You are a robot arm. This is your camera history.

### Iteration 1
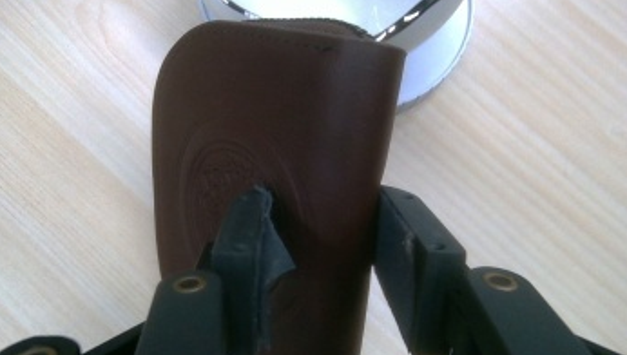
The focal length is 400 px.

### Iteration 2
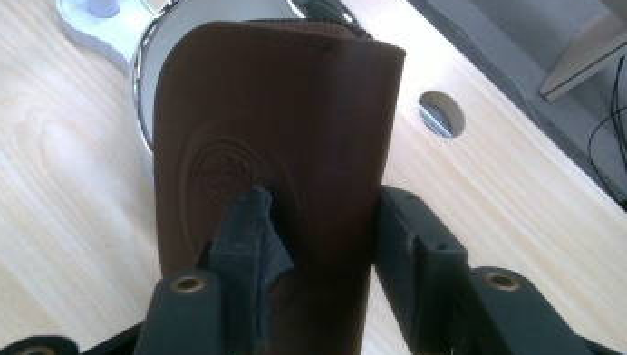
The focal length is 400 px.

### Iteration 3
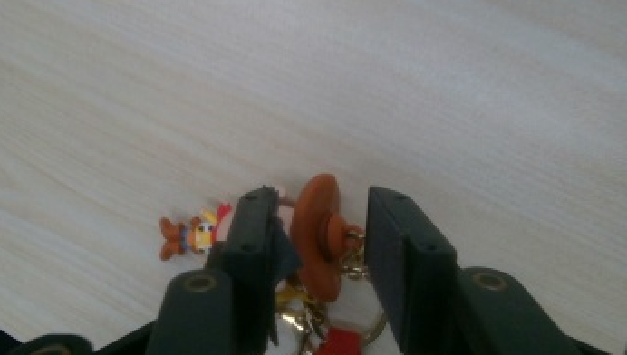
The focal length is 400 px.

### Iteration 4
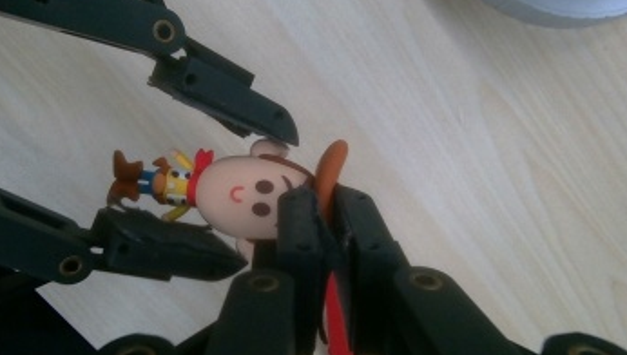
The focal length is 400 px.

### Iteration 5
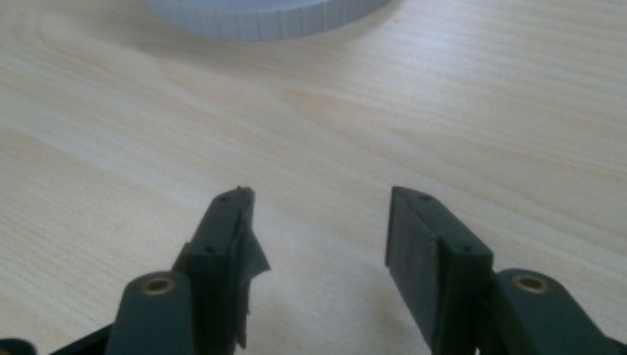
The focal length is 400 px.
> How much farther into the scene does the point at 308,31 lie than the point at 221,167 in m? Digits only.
0.04
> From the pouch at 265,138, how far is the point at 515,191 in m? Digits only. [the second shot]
0.33
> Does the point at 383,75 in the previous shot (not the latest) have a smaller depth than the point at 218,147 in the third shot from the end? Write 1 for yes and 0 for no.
0
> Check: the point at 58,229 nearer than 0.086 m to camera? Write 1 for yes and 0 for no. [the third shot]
0
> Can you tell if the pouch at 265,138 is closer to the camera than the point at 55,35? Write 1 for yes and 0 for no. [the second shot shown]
1
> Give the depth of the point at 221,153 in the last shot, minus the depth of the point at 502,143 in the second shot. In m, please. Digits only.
-0.23
